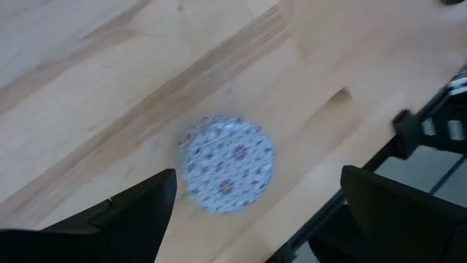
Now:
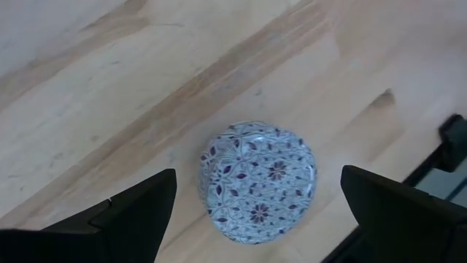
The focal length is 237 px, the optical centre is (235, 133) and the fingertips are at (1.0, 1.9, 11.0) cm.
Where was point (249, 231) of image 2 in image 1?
[218, 201]
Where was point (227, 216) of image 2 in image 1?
[199, 188]
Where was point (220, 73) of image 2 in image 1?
[195, 74]
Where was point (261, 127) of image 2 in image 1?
[227, 117]
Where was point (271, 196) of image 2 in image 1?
[236, 173]
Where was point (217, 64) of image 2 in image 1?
[192, 67]
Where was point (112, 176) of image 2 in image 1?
[106, 161]
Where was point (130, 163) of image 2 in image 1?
[121, 149]
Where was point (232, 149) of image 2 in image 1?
[202, 134]
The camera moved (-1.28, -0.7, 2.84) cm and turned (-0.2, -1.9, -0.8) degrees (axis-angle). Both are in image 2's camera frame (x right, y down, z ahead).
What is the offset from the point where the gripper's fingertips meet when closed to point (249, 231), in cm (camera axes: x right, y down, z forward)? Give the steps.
Same point in image 1: (218, 201)
Lens distortion: small
Without the rotation = (218, 201) rotated by (0.2, 1.9, 0.8) degrees = (225, 200)
Disparity in y = 200 − 231 = -31 px
Pixels from centre = 200 − 133 = 67 px
Depth = (focal length × move down − pixels from centre × move ahead) ÷ disparity = (237 × (-0.7) − 67 × 2.84) ÷ (-31) = (-165.9 − 190.28) ÷ (-31) = -356.18 ÷ (-31) = 11.5 cm
Right of the camera = (x − centre x) × depth ÷ focal length = (249 − 235) × 11.5 ÷ 237 = 0.7 cm
Down from the camera = (y − centre y) × depth ÷ focal length = (231 − 133) × 11.5 ÷ 237 = 4.8 cm
Offset = (right, down, depth) − fingertips = (0.7, 4.8, 11.5) − (1.0, 1.9, 11.0) = (-0.3, 2.9, 0.5) cm
Between the fingers? no
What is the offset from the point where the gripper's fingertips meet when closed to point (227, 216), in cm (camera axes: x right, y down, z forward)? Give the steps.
Same point in image 1: (199, 188)
Lens distortion: small
Without the rotation = (199, 188) rotated by (0.2, 1.9, 0.8) degrees = (206, 186)
Disparity in y = 186 − 216 = -30 px
Pixels from centre = 186 − 133 = 53 px
Depth = (focal length × move down − pixels from centre × move ahead) ÷ disparity = (237 × (-0.7) − 53 × 2.84) ÷ (-30) = (-165.9 − 150.52) ÷ (-30) = -316.42 ÷ (-30) = 10.5 cm
Right of the camera = (x − centre x) × depth ÷ focal length = (227 − 235) × 10.5 ÷ 237 = -0.4 cm
Down from the camera = (y − centre y) × depth ÷ focal length = (216 − 133) × 10.5 ÷ 237 = 3.7 cm
Offset = (right, down, depth) − fingertips = (-0.4, 3.7, 10.5) − (1.0, 1.9, 11.0) = (-1.4, 1.8, -0.5) cm
Between the fingers? maybe
